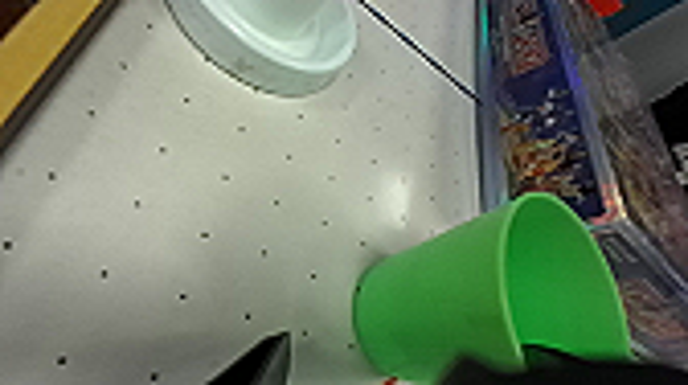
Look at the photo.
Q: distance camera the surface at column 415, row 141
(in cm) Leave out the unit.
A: 25.2
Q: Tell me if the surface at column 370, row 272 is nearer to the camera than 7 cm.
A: no
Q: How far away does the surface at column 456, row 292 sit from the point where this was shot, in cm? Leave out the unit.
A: 11.8
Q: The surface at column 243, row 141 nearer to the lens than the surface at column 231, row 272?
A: no
